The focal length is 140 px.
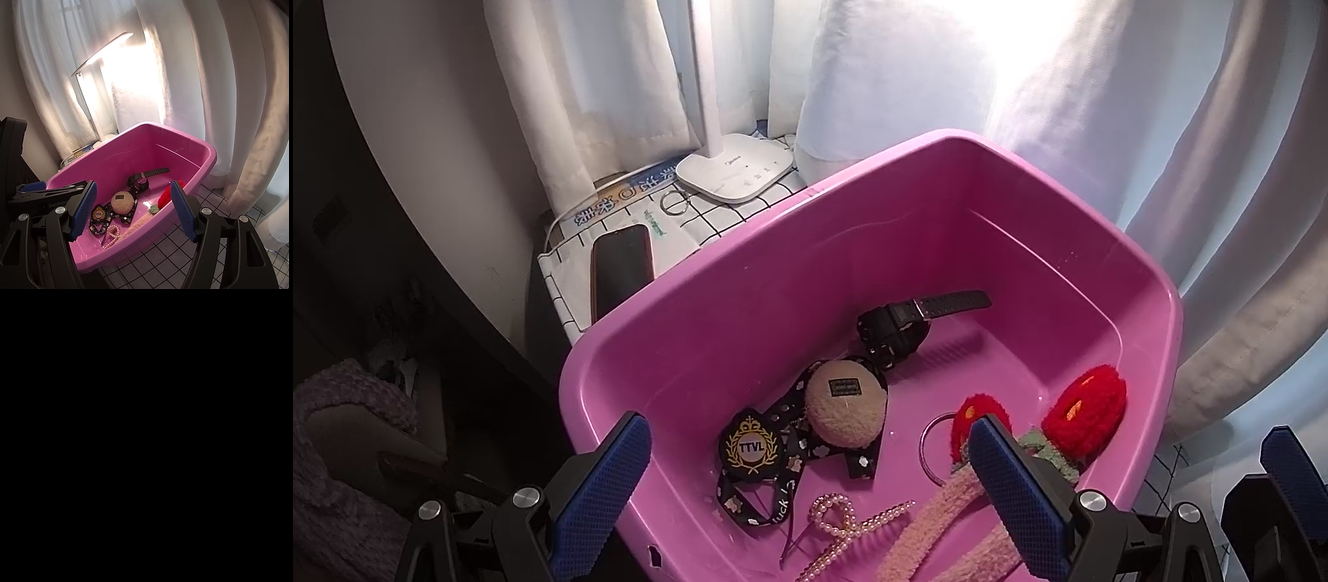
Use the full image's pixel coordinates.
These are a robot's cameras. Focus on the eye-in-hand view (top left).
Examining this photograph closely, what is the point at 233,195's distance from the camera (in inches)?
11.58

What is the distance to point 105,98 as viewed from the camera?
681mm

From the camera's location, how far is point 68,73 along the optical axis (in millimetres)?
501

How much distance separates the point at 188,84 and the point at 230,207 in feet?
1.122

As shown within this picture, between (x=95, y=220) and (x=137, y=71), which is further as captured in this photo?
(x=137, y=71)

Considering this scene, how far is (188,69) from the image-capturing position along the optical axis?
0.249 m

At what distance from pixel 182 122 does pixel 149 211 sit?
0.225 metres

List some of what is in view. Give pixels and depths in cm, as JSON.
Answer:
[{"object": "checked cloth", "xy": [155, 251], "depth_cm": 26.5}]

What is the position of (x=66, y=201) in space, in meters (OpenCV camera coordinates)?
(-0.081, 0.059, 0.118)

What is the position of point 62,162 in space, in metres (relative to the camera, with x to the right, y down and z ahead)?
(-0.442, 0.097, 0.642)

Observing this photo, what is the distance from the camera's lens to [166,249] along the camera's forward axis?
26.5cm

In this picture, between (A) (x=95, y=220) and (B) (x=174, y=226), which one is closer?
(B) (x=174, y=226)

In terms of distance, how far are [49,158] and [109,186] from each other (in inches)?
19.49

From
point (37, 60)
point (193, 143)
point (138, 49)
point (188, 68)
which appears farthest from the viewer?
point (37, 60)

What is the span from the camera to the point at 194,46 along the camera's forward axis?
0.620 ft

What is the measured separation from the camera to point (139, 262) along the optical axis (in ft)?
0.795

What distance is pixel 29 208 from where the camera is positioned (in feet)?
0.237

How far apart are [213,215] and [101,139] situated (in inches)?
26.47
